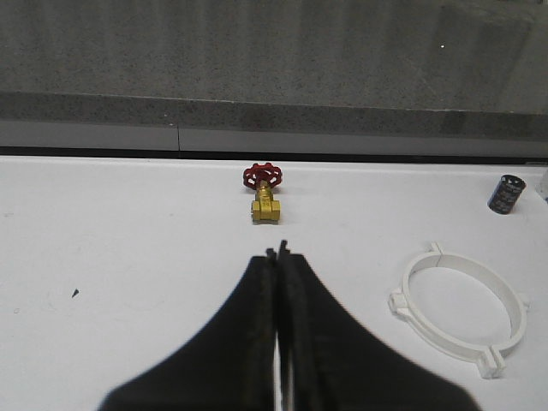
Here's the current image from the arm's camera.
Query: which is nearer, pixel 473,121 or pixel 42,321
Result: Pixel 42,321
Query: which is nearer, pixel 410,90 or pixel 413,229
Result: Pixel 413,229
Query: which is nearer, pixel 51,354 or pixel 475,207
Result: Pixel 51,354
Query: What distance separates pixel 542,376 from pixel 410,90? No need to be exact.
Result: 406 mm
